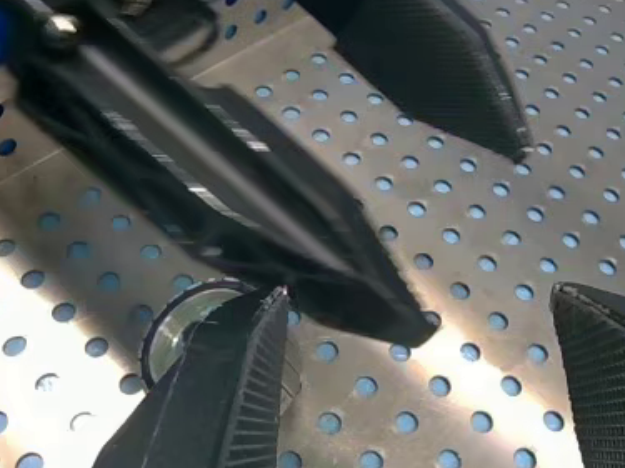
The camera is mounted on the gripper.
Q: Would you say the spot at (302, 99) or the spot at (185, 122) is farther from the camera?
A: spot at (302, 99)
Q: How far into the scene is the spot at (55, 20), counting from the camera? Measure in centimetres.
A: 11
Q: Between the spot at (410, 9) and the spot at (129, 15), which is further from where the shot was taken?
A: spot at (410, 9)
